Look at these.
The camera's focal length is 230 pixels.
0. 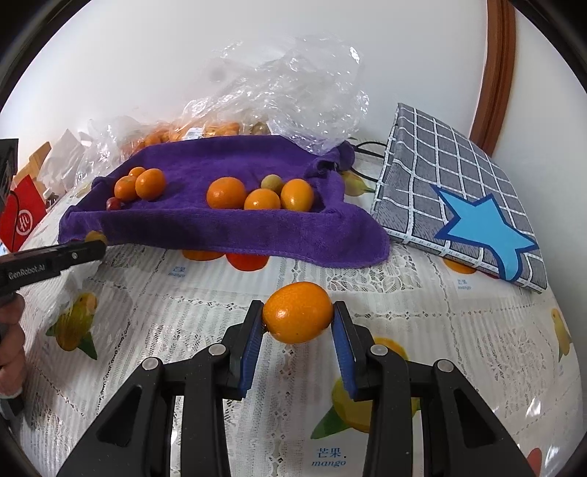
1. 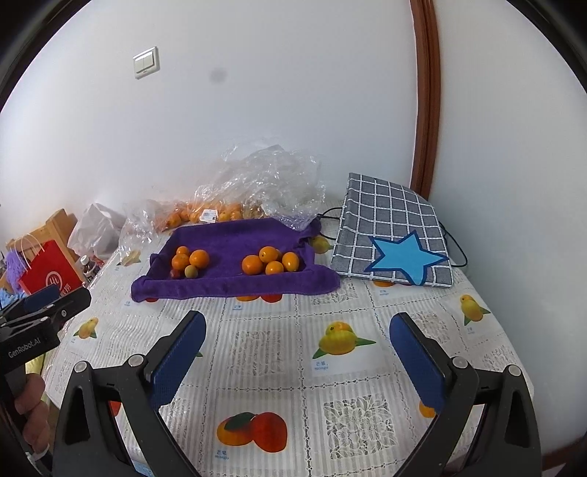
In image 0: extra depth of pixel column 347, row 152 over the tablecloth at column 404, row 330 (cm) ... 15.4
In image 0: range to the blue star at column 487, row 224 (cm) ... 19.0
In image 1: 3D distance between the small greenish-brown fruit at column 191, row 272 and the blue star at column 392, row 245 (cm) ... 40.3
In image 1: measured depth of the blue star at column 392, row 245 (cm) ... 43.1
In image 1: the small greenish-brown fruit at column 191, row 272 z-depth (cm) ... 40.3
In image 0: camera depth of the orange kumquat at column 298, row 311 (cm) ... 10.2
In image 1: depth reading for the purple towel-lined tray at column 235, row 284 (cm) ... 36.5
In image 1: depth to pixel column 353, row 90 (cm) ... 49.9
